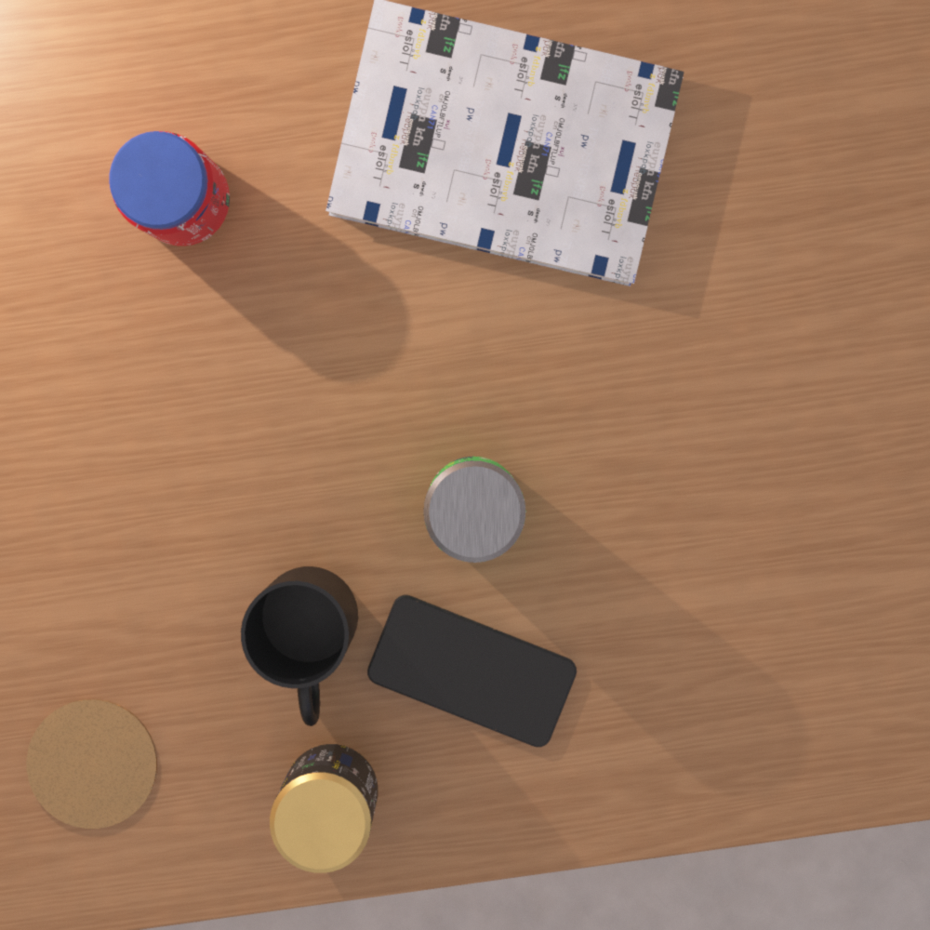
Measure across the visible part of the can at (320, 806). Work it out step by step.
True span ≈ 7.1 cm
Edge pixels: (277, 797), (372, 818)
Span in pixels = sqrt((372 - 277)^2 + (818 - 797)^2) = 97 px
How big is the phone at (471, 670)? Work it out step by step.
True span ≈ 15.4 cm
Edge pixels: (381, 635), (563, 707)
Span in pixels = sqrt((563 - 381)^2 + (707 - 635)^2) = 196 px
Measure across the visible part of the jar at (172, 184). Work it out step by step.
True span ≈ 7.2 cm
Edge pixels: (133, 224), (204, 153)
Span in pixels = sqrt((204 - 133)^2 + (224 - 153)^2) = 100 px
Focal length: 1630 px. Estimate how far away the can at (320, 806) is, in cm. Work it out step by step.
Distance = focal length * true span / span in pixels = 1630 * 7.1 / 97 = 119.3 cm
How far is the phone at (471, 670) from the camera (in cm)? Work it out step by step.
Distance = focal length * true span / span in pixels = 1630 * 15.4 / 196 = 128.1 cm
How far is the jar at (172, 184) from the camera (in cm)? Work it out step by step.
Distance = focal length * true span / span in pixels = 1630 * 7.2 / 100 = 117.4 cm
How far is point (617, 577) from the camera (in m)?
1.29
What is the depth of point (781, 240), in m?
1.28
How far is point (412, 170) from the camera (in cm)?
124.7
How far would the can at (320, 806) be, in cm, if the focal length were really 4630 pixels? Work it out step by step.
Distance = focal length * true span / span in pixels = 4630 * 7.1 / 97 = 338.9 cm
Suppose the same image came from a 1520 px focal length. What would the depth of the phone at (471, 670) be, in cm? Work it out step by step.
Distance = focal length * true span / span in pixels = 1520 * 15.4 / 196 = 119.4 cm
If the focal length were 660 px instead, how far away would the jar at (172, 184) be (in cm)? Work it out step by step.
Distance = focal length * true span / span in pixels = 660 * 7.2 / 100 = 47.5 cm
